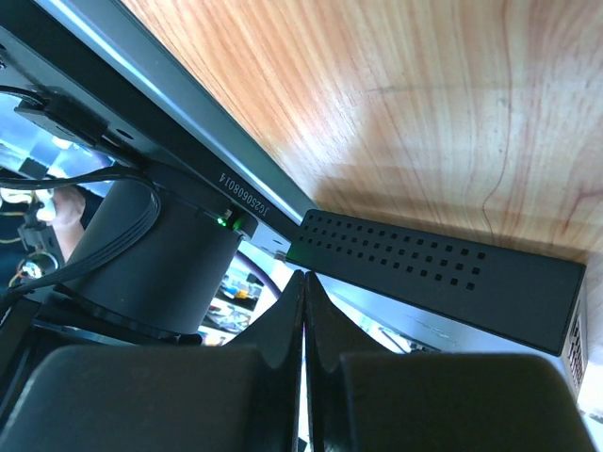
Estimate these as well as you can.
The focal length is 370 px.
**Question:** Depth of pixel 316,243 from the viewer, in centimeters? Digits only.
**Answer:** 15.4

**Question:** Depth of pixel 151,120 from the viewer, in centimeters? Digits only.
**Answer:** 12.1

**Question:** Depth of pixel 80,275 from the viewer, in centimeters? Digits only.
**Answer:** 14.4

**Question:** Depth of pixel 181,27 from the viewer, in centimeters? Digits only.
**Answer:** 7.4

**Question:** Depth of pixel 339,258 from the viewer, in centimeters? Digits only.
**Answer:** 14.5

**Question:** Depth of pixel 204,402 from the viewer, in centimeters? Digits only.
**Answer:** 3.0

